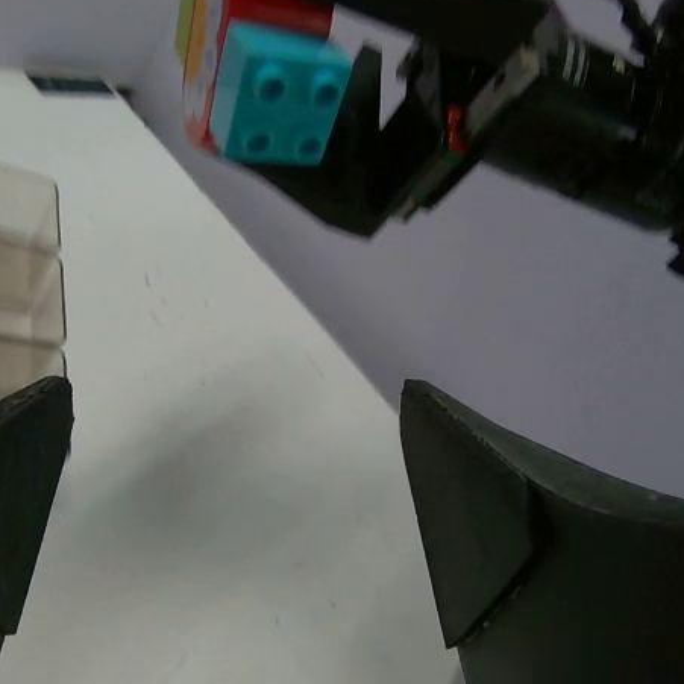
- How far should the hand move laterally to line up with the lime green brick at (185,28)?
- Left by 1.9 centimetres.
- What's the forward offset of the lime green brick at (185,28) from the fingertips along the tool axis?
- 12.6 centimetres.
